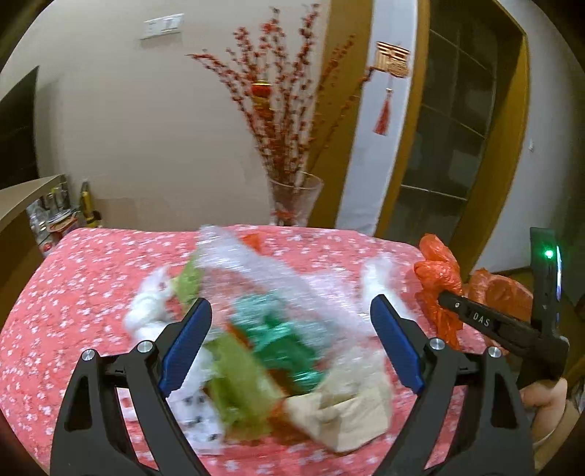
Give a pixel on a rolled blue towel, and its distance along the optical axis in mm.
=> There isn't a rolled blue towel in this view.
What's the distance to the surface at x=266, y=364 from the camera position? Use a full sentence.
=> In this image, the depth of the surface at x=266, y=364 is roughly 135 mm.
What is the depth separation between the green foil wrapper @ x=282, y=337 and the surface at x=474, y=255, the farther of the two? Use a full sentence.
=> The distance from the camera to the surface at x=474, y=255 exceeds that to the green foil wrapper @ x=282, y=337 by 1076 mm.
